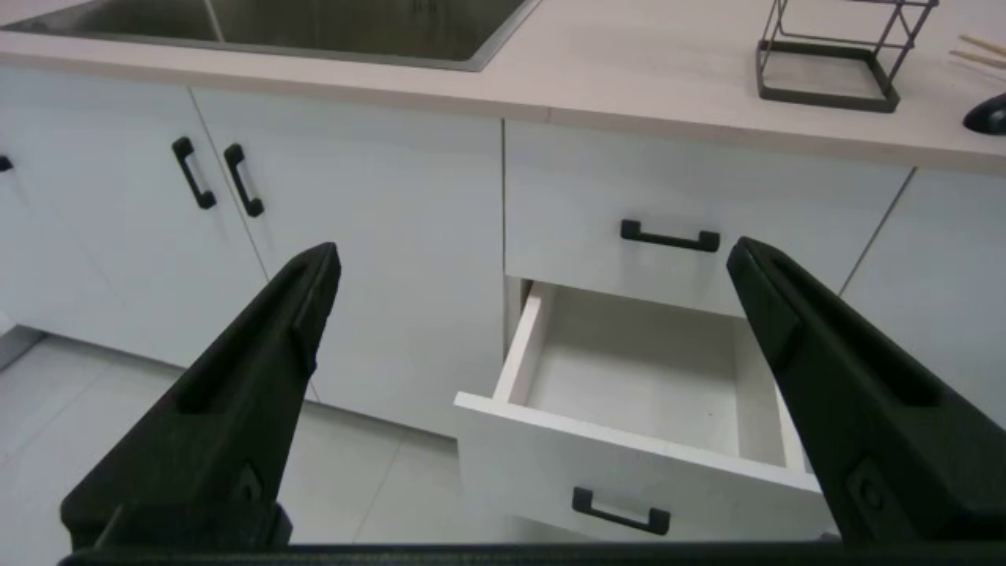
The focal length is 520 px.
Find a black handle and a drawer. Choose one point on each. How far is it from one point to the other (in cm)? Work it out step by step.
Black handle: pixel (657, 525), depth ~ 54.0 cm
Drawer: pixel (591, 180), depth ~ 53.7 cm
Difference in the image plane ~ 36.7 cm
Depth difference = 54.0 - 53.7 = 0.3 cm
Distance = sqrt(difference in the image plane**2 + depth difference**2) = sqrt(36.7**2 + 0.3**2) = 36.7 cm
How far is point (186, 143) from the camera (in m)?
0.644
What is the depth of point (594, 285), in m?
0.625
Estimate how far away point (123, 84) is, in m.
0.617
